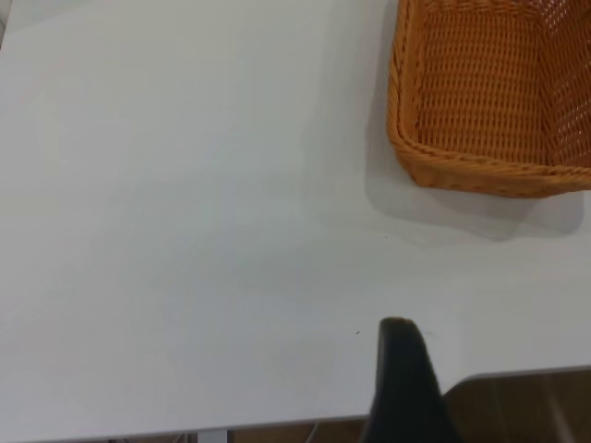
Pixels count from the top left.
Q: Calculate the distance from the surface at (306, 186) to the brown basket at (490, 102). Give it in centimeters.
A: 20 cm.
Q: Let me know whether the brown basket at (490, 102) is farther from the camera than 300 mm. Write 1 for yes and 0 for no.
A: 1
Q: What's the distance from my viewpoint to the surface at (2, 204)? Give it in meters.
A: 0.54 m.
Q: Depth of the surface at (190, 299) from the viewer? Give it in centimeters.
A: 50 cm.
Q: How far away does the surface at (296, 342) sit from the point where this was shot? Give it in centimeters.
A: 47 cm.
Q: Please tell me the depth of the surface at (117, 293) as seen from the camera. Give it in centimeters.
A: 50 cm.
